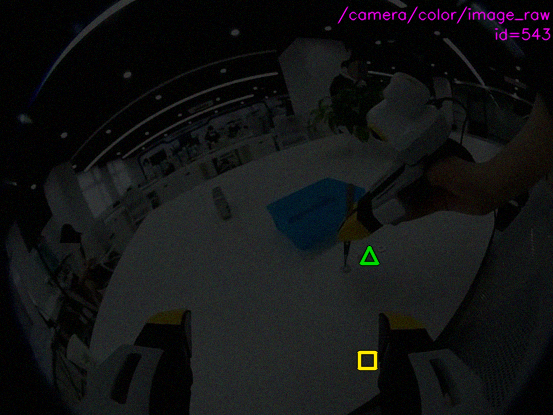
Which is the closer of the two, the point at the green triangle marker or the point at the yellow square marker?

the point at the yellow square marker

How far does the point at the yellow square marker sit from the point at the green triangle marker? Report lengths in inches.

6.3 inches

